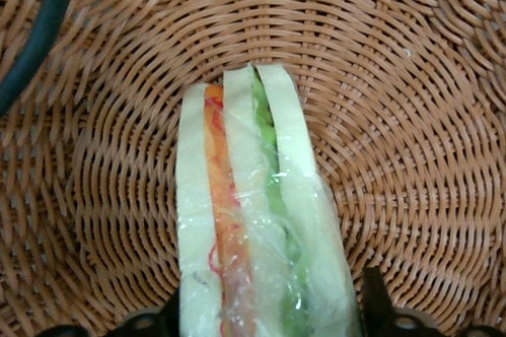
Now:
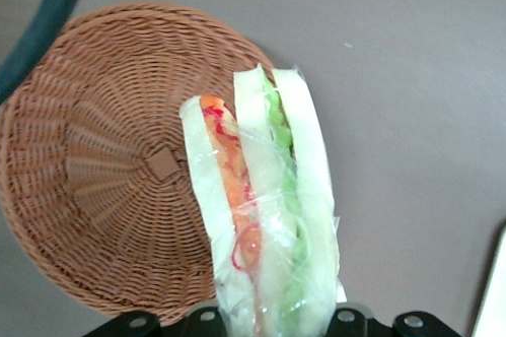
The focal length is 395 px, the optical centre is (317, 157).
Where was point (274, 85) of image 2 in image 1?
moved
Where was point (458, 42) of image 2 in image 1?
out of view
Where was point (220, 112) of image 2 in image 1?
moved
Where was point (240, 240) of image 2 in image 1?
moved
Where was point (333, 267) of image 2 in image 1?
moved
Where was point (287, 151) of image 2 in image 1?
moved
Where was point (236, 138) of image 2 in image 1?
moved
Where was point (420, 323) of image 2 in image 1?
on the gripper
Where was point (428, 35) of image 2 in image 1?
out of view
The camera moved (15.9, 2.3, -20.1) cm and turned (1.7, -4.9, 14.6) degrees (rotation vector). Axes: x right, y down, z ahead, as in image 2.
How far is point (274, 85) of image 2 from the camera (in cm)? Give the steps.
In image 1: it moved, so can't triangulate
Depth by eye ≈ 16.1 cm
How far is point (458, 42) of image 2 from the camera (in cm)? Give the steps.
In image 1: out of view, so can't triangulate
Depth by eye ≈ 37.6 cm
